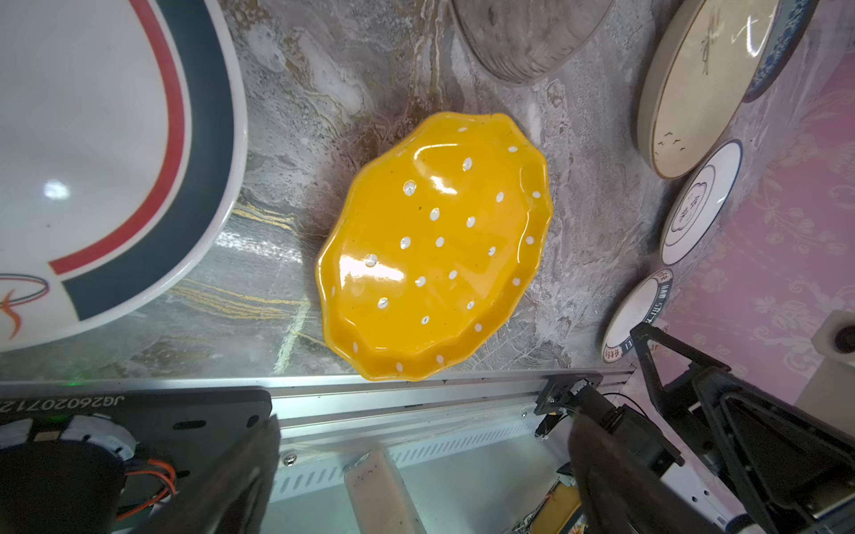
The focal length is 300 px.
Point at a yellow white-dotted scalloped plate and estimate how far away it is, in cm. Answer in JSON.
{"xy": [429, 260], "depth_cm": 22.7}
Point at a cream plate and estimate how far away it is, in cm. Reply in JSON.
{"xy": [696, 208], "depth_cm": 47.2}
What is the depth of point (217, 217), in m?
0.13
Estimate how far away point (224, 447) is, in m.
0.21
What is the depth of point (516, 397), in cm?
43.8
